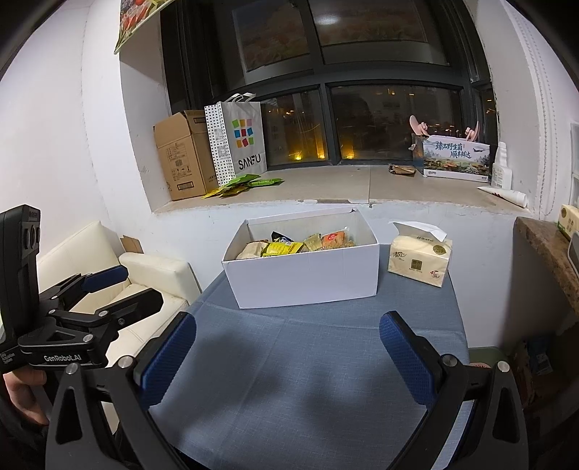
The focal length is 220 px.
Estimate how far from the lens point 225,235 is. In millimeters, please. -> 765 millimeters
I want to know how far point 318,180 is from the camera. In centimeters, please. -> 76.8 centimeters
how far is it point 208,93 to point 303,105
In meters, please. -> 0.605 meters
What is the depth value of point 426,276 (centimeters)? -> 39.0 centimeters
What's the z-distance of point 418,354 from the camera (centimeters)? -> 7.0 centimeters
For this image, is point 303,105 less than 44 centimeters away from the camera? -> No
